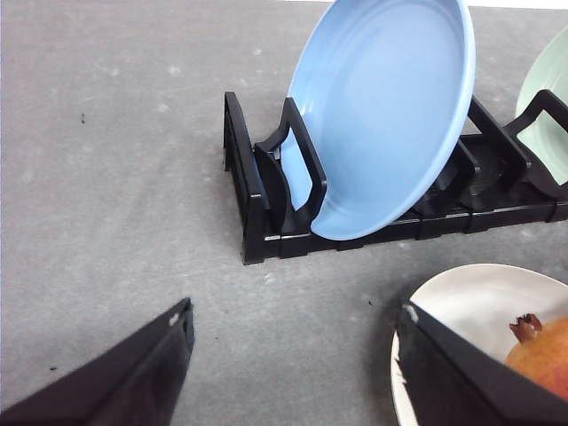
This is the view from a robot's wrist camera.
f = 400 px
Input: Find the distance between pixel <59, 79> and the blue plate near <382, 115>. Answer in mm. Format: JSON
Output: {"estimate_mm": 363}
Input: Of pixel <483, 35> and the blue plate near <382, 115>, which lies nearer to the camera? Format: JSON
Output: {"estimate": "blue plate near <382, 115>"}
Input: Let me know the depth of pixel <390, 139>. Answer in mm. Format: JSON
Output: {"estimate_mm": 292}
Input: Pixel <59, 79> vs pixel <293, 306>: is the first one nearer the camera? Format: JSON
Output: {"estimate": false}
